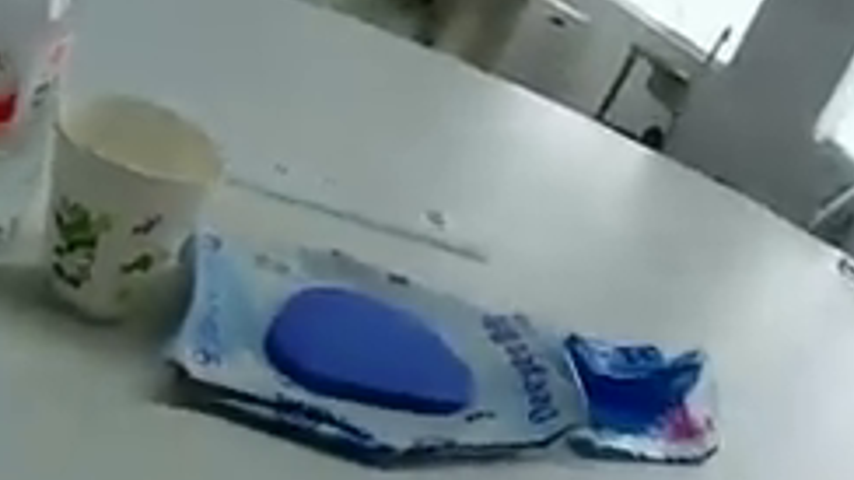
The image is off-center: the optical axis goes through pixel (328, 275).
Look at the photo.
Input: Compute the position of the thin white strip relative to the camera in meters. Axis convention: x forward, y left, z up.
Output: 0.509, -0.020, 0.031
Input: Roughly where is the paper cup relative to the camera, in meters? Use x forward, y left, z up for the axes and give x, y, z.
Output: 0.276, 0.078, 0.021
